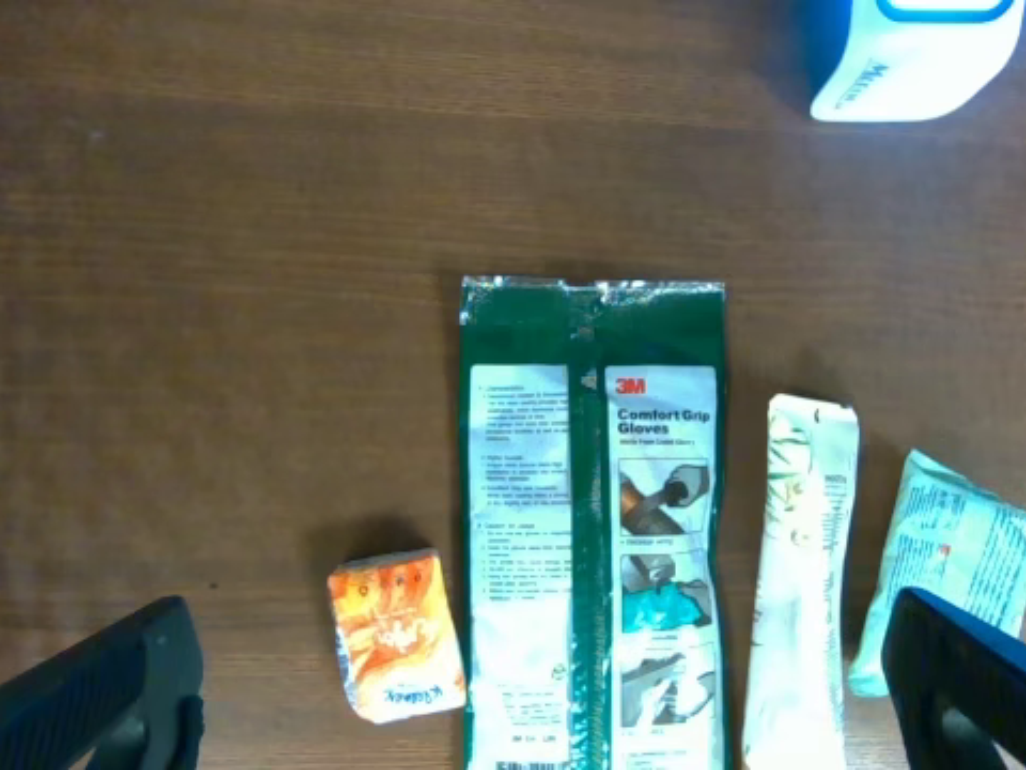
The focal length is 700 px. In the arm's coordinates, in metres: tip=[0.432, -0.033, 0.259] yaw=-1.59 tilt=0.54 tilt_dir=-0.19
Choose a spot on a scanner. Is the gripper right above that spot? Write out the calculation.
Scanner: pixel (911, 60)
Going straight down, the gripper lands at: (490, 492)
Offset right in the image ≈ 0.203 m
Offset up in the image ≈ 0.217 m
Image right, in the arm's axes = (cos(yaw), sin(yaw)) = (cos(-1.59), sin(-1.59)) = (-0.019, -1.000)
Image up, in the arm's axes = (-sin(yaw), cos(yaw)) = (1.000, -0.019)
Move = offset right · image right + offset up · image up = 0.203 · (-0.019, -1.000) + 0.217 · (1.000, -0.019) = (0.213, -0.207) m
Target = tip + move = (0.432, -0.033) + (0.213, -0.207) = (0.645, -0.240) m
Distance to move = √(0.213² + (-0.207)²) = 0.297 m
Lined up (within 0.02 m)? 0.297 ≥ 0.02, so no
